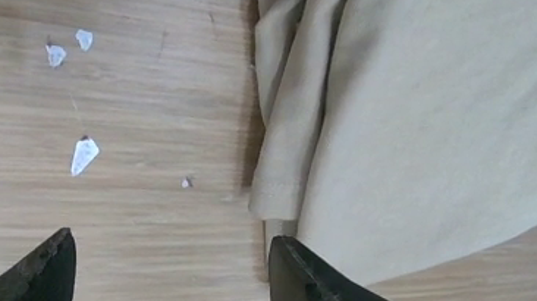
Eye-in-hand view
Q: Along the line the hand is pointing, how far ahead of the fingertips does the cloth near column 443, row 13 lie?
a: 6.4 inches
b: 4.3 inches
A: b
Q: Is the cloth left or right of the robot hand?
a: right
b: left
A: a
